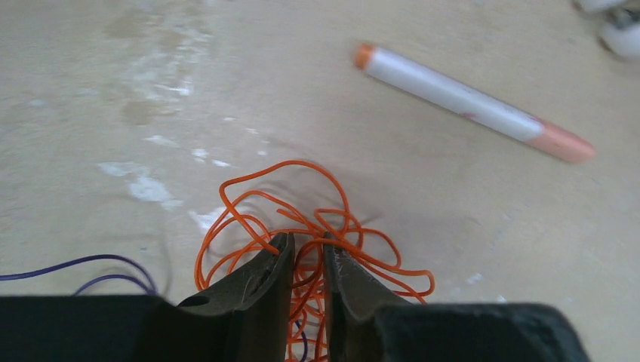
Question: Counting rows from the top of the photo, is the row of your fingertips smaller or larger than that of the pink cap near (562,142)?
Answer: larger

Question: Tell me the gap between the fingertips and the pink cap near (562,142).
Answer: 12.8 centimeters

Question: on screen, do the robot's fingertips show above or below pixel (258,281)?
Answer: above

